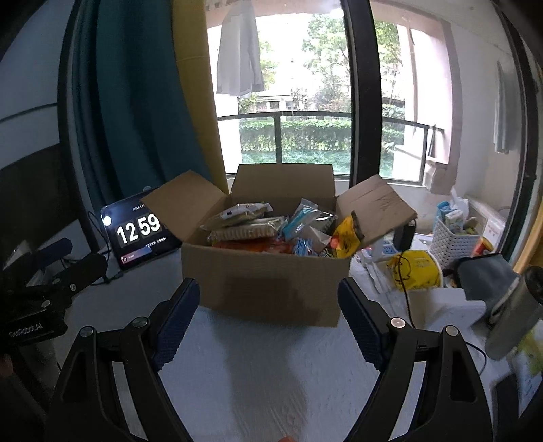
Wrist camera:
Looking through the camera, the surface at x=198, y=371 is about 0.244m away.
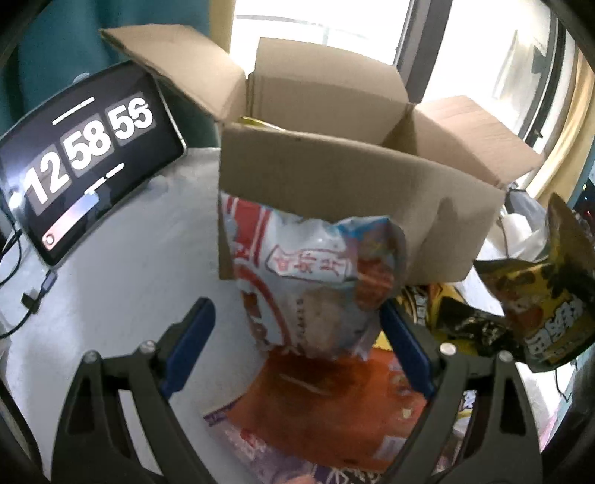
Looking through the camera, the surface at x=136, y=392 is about 0.046m away.
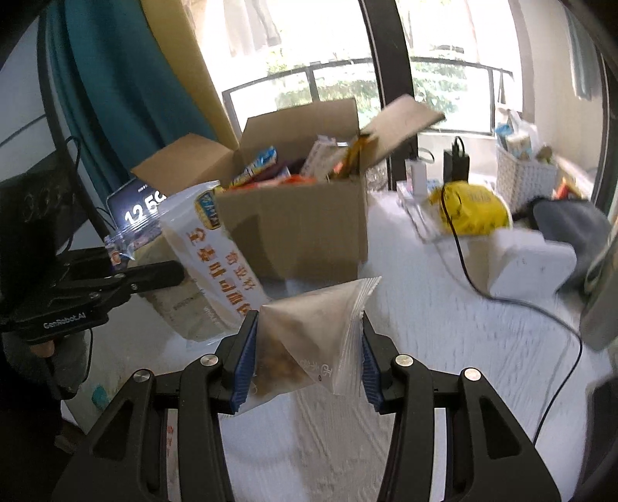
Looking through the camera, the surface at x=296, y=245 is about 0.272m away.
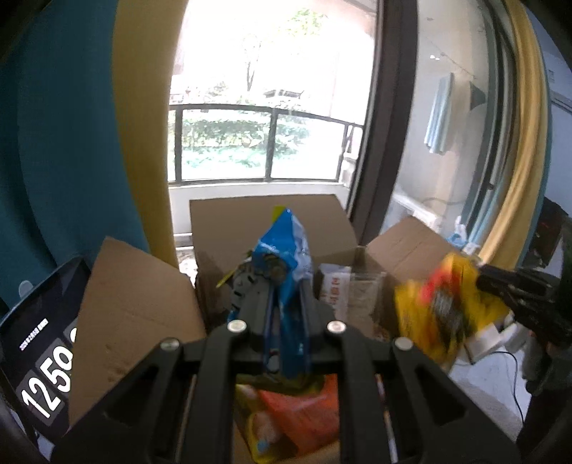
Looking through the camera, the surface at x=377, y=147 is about 0.366m away.
